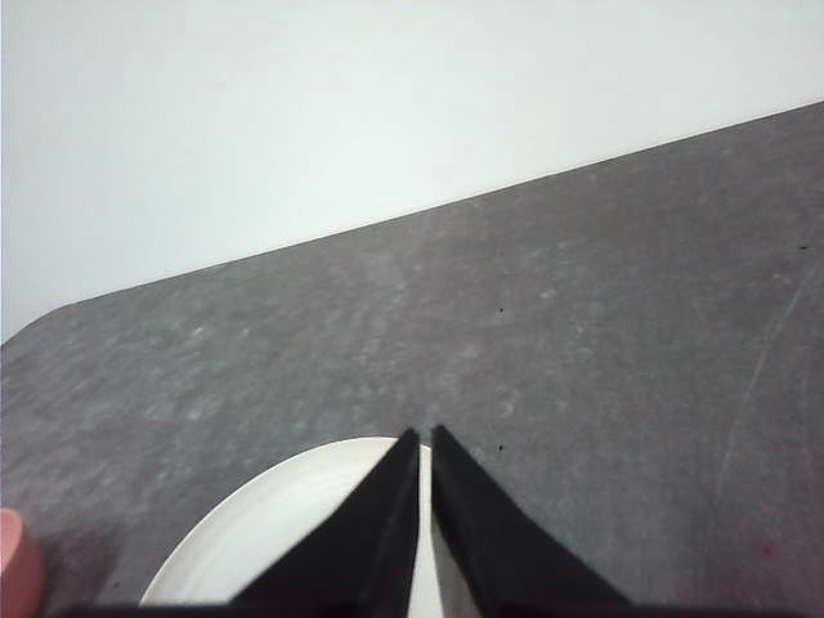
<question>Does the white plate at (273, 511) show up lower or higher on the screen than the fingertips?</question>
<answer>lower</answer>
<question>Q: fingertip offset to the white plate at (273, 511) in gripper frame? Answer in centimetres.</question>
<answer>left 9.5 cm, down 18.2 cm, forward 19.3 cm</answer>
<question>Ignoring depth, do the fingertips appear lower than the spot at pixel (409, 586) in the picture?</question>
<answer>no</answer>
